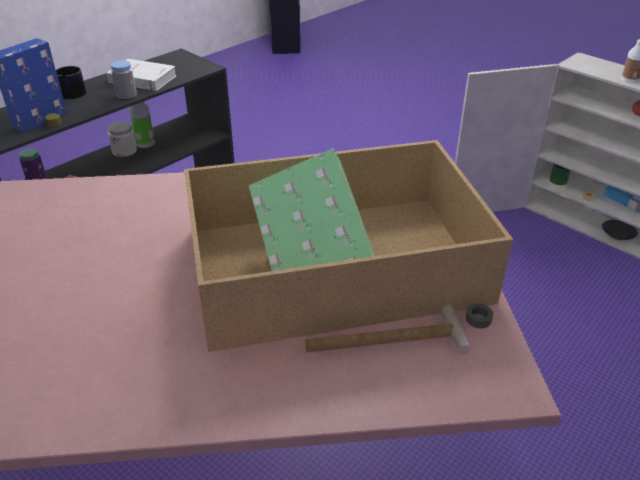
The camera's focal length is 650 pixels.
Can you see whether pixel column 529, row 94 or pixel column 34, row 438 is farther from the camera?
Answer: Pixel column 529, row 94
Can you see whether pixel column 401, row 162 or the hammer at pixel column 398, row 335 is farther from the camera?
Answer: Pixel column 401, row 162
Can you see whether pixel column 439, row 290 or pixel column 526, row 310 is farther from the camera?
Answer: Pixel column 526, row 310
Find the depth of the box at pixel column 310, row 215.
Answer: 1.33 metres
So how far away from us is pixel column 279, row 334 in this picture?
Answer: 1.26 metres
